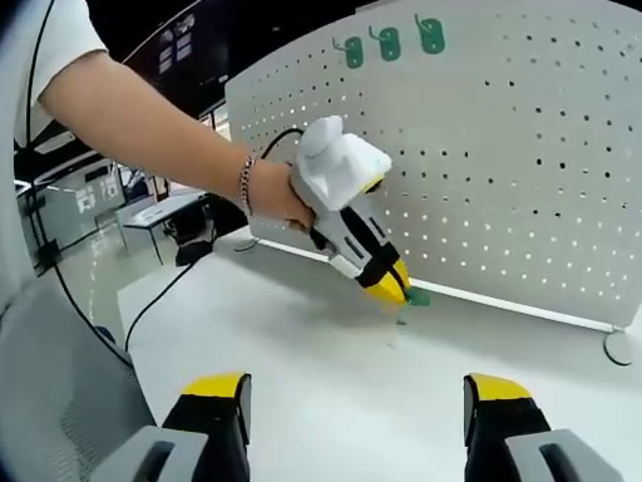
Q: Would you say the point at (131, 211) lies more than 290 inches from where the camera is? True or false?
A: false
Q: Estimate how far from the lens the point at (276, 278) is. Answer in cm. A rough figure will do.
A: 44 centimeters
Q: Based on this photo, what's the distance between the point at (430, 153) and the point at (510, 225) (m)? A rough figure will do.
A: 0.12 meters
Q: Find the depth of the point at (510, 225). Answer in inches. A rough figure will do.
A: 9 inches
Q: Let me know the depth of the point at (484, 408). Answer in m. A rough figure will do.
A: 0.06 meters
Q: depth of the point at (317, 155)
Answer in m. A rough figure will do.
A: 0.21 meters
